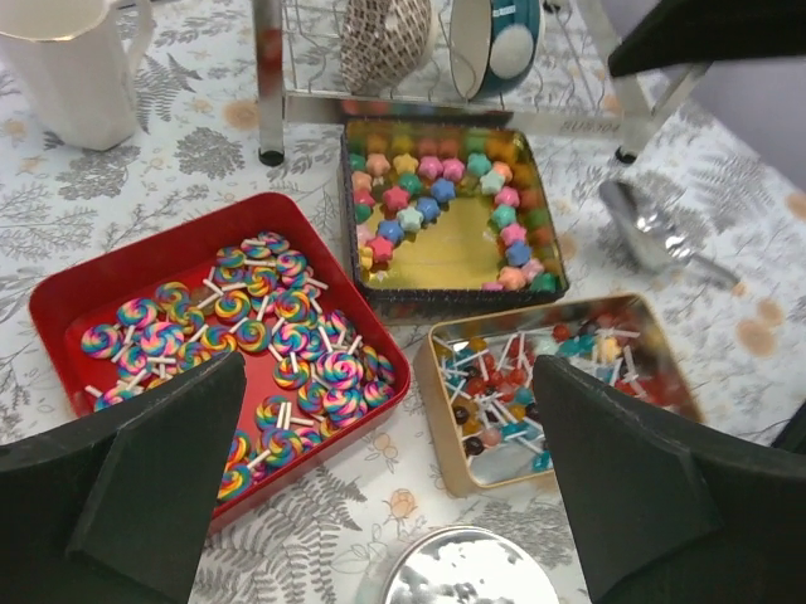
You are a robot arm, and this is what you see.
How far in front of the tool tip does the red tray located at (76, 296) sit along the gripper's axis, ignoring sideways offset? No need to be exact. Answer: 13 cm
gripper pushed 3 cm where it points... still short of the oblong gold tin located at (441, 415)? Answer: yes
How far are the fingers' ends from the round silver tin located at (466, 573)? No need to be exact. Answer: 14 cm
Lateral offset direction of the red tray relative to the TCP: left or right? Answer: left
How far left or right of the fingertips is the oblong gold tin located at (441, 415)? No need to be exact. Answer: right: 3 cm
